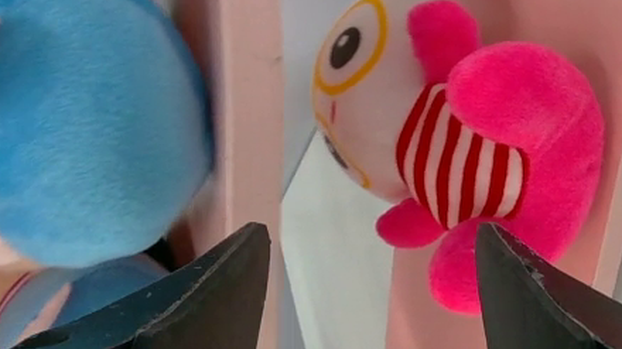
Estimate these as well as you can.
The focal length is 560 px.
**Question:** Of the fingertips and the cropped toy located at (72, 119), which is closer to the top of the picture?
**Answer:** The cropped toy located at (72, 119) is closer to the top edge than the fingertips.

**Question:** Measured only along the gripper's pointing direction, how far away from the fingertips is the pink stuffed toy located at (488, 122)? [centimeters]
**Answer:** I'd say 5.6 cm.

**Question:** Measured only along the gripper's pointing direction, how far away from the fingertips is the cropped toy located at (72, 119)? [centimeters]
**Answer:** I'd say 1.1 cm.

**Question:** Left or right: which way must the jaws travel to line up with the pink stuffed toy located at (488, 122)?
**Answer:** Going by the photo, right.

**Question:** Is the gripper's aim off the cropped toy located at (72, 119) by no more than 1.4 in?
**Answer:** nope

